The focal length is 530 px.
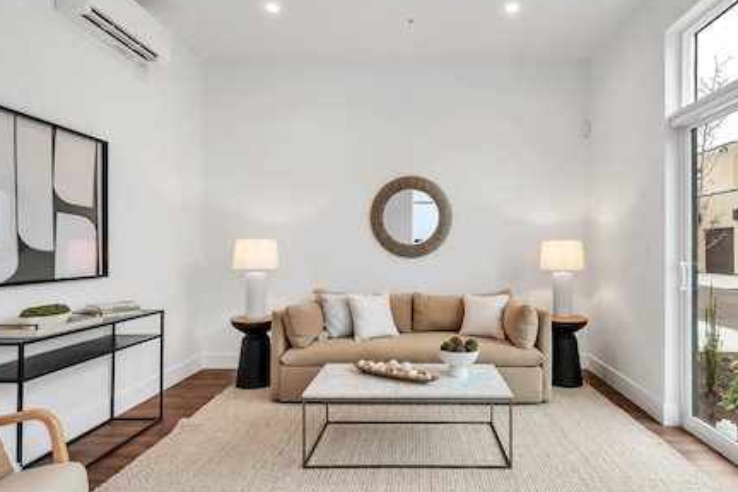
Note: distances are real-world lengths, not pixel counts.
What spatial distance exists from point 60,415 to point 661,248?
13.2 feet

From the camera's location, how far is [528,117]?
5088mm

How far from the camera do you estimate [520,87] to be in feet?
16.7

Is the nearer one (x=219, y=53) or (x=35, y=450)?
(x=35, y=450)

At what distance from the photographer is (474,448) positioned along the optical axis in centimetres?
314

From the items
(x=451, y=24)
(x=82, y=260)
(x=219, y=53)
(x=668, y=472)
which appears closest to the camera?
(x=668, y=472)

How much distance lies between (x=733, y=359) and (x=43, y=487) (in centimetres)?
341

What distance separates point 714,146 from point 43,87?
4.01 m

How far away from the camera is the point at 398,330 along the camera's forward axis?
15.5ft

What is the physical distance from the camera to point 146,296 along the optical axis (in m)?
4.33

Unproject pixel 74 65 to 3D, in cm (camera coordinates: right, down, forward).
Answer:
(-182, -113, 345)

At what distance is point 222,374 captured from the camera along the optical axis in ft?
16.7

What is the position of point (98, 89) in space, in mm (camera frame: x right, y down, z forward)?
(-1800, -1051, 3709)

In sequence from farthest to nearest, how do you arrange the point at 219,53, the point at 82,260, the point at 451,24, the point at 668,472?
the point at 219,53, the point at 451,24, the point at 82,260, the point at 668,472

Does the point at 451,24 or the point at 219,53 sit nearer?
the point at 451,24

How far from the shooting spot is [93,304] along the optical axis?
364 centimetres

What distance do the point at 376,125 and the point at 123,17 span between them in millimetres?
2345

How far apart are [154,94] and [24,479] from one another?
3.19m

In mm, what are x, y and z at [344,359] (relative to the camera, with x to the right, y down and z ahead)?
(-178, 871, 4136)

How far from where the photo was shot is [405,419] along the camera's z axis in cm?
369

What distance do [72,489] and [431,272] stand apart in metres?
3.58

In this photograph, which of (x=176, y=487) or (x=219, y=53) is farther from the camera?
(x=219, y=53)

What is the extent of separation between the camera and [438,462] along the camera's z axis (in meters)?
2.96
